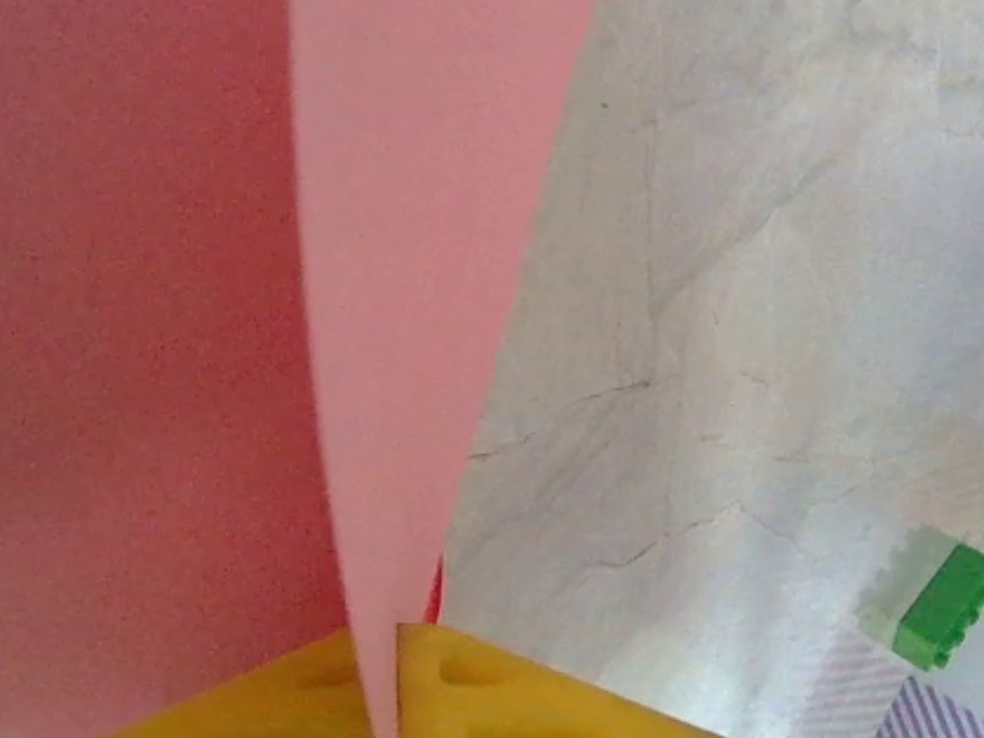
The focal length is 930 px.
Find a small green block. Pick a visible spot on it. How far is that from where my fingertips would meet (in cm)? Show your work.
Where the fingertips would meet: pixel (396, 674), depth ~ 9.3 cm
Small green block: pixel (931, 628), depth ~ 47.4 cm
Forward = object depth - fingertip depth = 47.4 - 9.3 = 38.1 cm
Right of the fingertips ~ 28.1 cm
Down from the fingertips ~ 12.2 cm
Distance = sqrt(forward**2 + right**2 + down**2) = sqrt(38.1**2 + 28.1**2 + 12.2**2) = 48.9 cm
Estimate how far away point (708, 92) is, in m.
0.160
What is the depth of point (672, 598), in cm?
24.7
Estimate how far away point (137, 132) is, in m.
0.090
